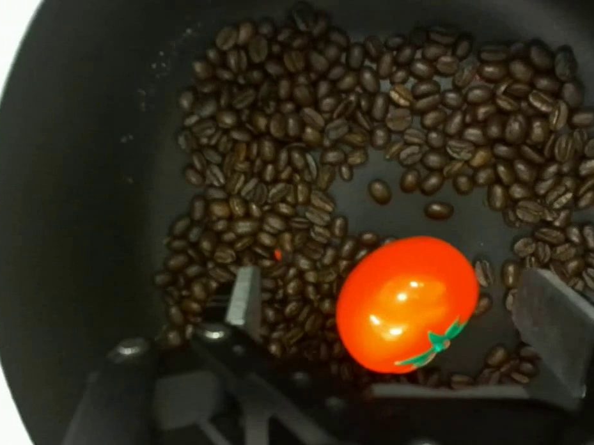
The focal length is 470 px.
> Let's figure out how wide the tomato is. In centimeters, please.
5.9
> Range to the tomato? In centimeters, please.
17.5
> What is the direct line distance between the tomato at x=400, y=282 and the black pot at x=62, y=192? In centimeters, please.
12.7
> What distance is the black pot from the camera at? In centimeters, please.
16.8
